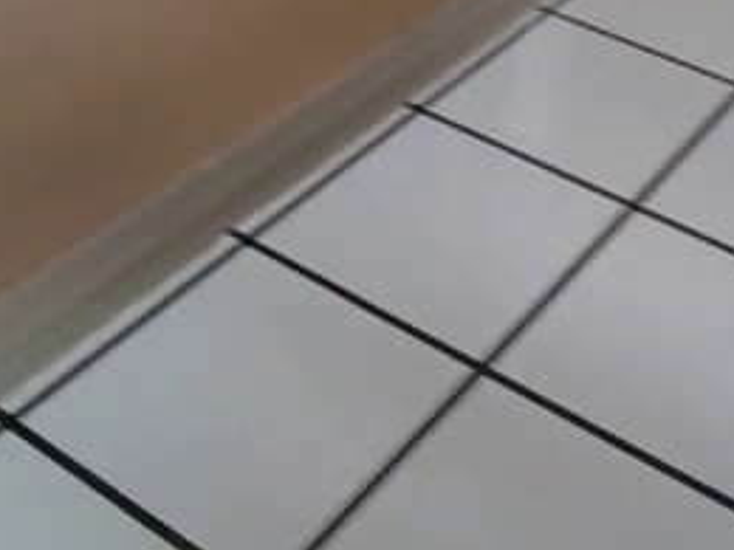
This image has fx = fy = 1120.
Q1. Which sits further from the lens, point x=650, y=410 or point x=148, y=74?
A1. Point x=148, y=74.

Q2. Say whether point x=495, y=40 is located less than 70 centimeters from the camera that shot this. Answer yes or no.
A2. Yes.

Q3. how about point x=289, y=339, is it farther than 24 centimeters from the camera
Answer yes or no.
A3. Yes.

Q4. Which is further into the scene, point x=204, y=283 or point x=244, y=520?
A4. Point x=204, y=283.

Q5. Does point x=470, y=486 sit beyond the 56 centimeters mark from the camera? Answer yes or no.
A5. No.

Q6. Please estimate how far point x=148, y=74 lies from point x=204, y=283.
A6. Approximately 9.6 centimeters.

